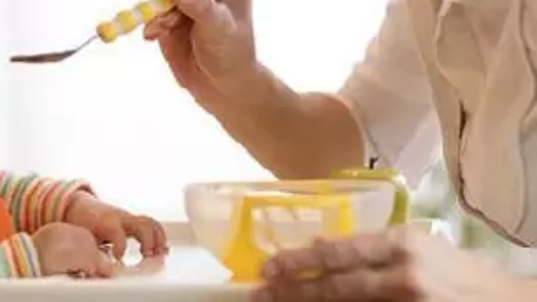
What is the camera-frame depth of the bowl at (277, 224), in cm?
142.7
